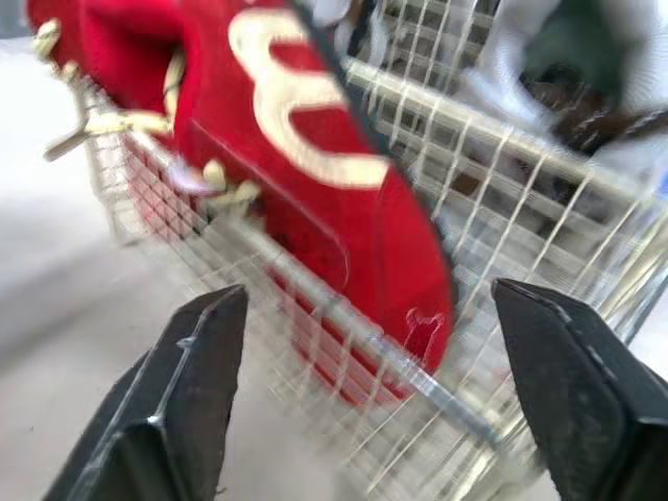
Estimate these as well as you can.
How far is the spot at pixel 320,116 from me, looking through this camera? 11 cm
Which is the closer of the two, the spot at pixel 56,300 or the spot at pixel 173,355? The spot at pixel 173,355
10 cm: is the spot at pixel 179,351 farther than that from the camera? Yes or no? No
